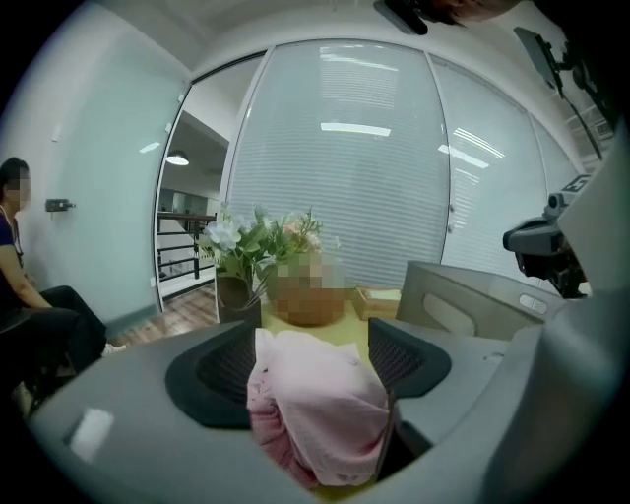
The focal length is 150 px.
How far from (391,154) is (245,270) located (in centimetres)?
75.1

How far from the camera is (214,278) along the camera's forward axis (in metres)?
2.032

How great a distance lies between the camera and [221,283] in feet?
0.910

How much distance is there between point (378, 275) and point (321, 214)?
380mm

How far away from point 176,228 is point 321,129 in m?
2.126

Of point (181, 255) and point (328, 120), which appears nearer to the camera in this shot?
point (328, 120)

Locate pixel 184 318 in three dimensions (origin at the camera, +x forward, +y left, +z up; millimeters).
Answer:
(1153, 1332, -698)

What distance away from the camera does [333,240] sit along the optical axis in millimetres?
661

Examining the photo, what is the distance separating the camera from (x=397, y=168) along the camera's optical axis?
1.893 feet

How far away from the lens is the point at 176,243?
152.7 cm

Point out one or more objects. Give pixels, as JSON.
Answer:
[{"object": "pink clothes", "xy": [319, 405]}, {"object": "basket", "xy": [486, 299]}]

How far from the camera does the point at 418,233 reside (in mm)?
591

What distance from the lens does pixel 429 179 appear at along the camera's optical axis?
0.554 m

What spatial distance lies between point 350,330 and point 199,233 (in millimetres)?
2295

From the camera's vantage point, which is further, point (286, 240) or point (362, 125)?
point (362, 125)

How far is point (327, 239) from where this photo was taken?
665 millimetres

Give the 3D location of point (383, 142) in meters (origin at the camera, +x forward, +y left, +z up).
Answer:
(0.572, -0.323, 0.510)

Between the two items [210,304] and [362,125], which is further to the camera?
[210,304]
